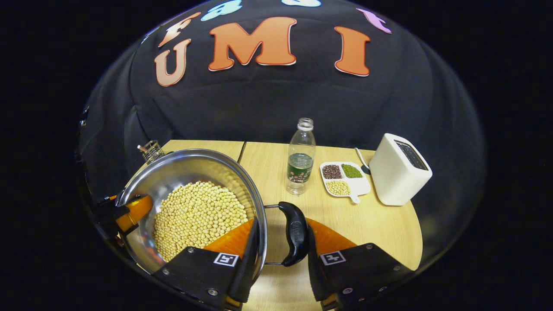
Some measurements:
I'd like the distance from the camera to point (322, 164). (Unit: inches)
18.1

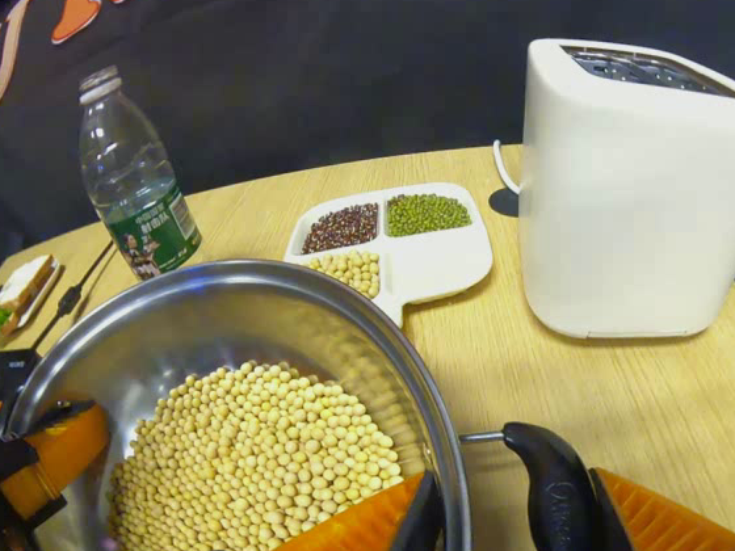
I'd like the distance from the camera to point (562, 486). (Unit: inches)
4.0

